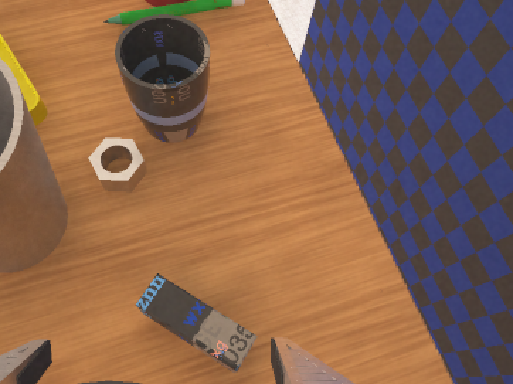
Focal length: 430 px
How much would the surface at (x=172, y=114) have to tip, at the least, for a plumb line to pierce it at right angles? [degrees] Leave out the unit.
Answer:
86
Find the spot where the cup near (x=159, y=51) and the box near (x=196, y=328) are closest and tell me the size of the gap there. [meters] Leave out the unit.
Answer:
0.080
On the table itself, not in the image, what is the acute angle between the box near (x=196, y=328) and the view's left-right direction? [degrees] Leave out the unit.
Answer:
30
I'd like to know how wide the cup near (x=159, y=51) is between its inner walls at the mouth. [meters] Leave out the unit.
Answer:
0.040
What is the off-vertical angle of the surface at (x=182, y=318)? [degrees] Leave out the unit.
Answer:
90
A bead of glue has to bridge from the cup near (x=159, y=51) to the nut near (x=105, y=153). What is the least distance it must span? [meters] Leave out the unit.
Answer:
0.011
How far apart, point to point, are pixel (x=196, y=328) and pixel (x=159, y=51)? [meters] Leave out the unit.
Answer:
0.147
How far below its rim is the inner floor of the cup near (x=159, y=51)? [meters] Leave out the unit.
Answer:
0.052
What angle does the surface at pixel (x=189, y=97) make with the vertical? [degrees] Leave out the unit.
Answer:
2
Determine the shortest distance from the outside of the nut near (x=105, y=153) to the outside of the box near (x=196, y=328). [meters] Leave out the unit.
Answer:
0.057
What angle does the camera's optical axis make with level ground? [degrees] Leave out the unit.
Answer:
64
